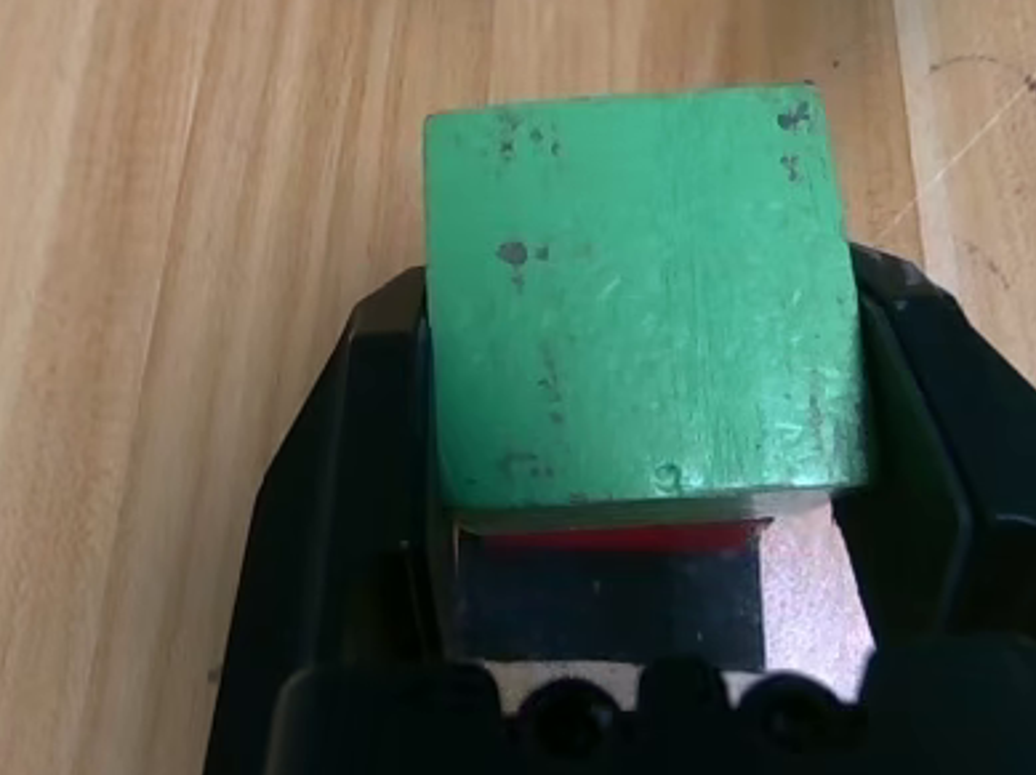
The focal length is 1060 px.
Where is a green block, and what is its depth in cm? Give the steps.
Pixel: (648, 350)
Edges: (429, 324), (852, 295)
Span in pixels = √((852 - 429)² + (324 - 295)²) = 424 px
Actual span ≈ 4.1 cm
Depth = focal length · actual span / span in pixels = 1060 · 4.1 / 424 = 10.2 cm
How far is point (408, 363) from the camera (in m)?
0.10
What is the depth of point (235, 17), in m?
0.22
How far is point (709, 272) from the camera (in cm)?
10.3
